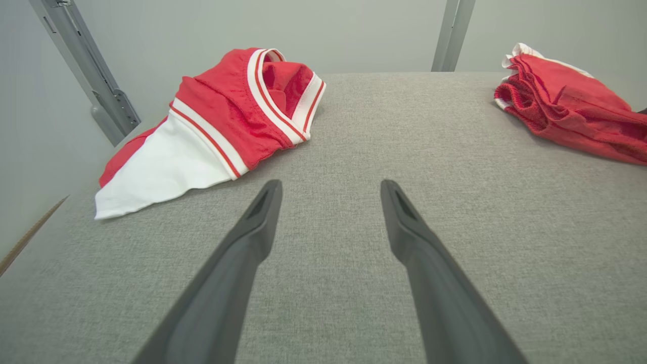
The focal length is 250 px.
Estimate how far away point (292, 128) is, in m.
0.254
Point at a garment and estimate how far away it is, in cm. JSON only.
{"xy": [243, 106], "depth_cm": 24.1}
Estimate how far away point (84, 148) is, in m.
0.601
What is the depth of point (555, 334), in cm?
14.6
